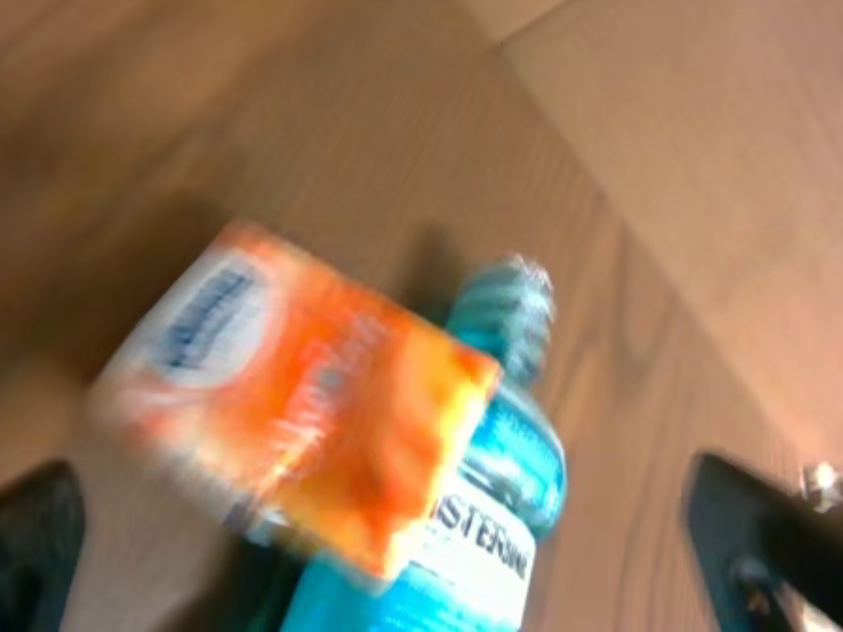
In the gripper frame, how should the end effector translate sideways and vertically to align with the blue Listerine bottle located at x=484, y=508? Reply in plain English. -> The sideways and vertical offset from the gripper's axis to the blue Listerine bottle located at x=484, y=508 is 2.9 cm to the right and 5.0 cm down.
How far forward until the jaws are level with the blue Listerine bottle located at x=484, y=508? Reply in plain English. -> Along where the gripper points, the separation between its tips and the blue Listerine bottle located at x=484, y=508 is 5.3 cm.
